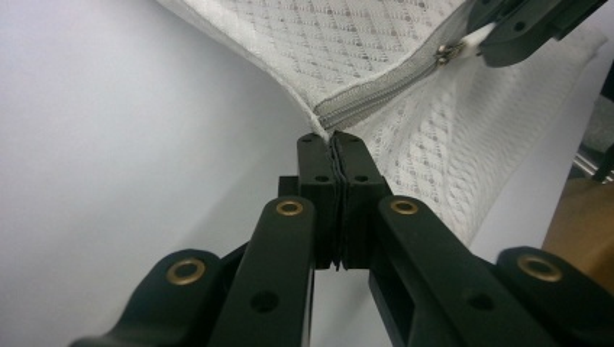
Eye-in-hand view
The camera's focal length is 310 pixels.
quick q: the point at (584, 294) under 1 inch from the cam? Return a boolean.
False
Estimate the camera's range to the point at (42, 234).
About 4.9 inches.
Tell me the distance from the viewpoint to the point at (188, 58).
About 6.6 inches.
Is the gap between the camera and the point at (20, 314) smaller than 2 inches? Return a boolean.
False
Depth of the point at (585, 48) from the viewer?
About 9.9 inches.
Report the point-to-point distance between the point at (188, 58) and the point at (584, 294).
About 7.1 inches.
